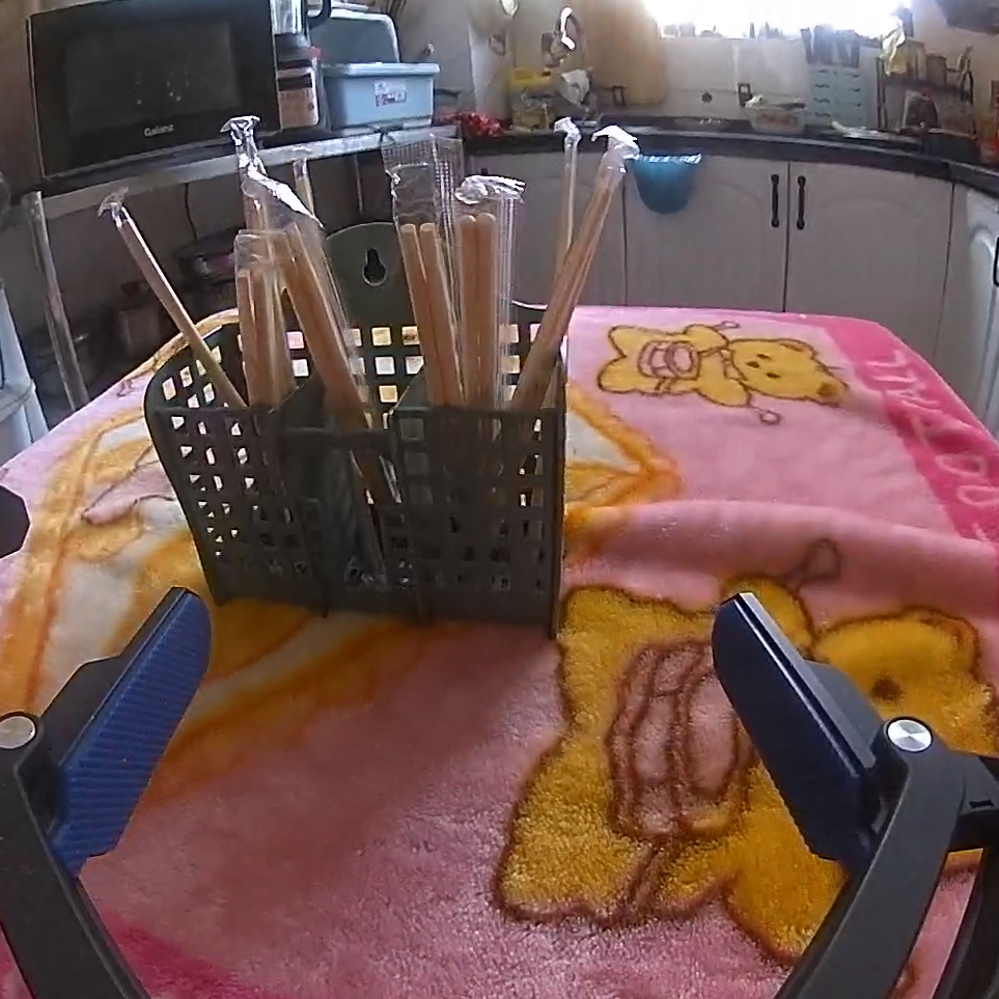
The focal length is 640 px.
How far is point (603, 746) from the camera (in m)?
0.208
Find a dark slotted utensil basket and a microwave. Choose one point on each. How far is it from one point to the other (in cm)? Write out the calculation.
Dark slotted utensil basket: pixel (464, 531), depth ≈ 25.2 cm
Microwave: pixel (83, 91), depth ≈ 69.9 cm
Offset in the image plane ≈ 74.9 cm
Depth offset = 69.9 − 25.2 = 44.7 cm
Total distance = √(offset in the image plane² + depth offset²) = √(74.9² + 44.7²) = 87.2 cm
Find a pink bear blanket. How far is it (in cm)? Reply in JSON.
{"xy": [452, 855], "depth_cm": 17.4}
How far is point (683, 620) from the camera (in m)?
0.260
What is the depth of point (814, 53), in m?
1.464
